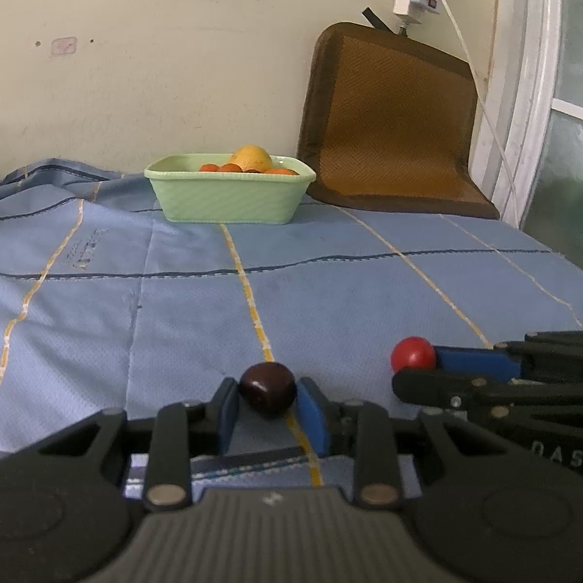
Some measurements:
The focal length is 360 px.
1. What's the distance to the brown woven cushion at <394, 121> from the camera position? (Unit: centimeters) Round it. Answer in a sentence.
The z-distance from the camera to the brown woven cushion at <394, 121> is 52cm.
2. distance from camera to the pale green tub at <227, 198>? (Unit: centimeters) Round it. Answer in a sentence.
The range from the camera to the pale green tub at <227, 198> is 34cm.
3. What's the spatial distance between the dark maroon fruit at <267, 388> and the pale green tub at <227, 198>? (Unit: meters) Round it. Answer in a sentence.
A straight line from the dark maroon fruit at <267, 388> to the pale green tub at <227, 198> would be 0.23m long.
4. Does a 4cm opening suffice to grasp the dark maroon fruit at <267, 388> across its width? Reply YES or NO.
YES.
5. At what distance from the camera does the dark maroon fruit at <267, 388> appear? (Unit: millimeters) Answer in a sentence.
Measured from the camera, the dark maroon fruit at <267, 388> is 152mm away.
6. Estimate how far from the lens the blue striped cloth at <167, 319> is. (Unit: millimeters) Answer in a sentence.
The blue striped cloth at <167, 319> appears at a camera distance of 216mm.
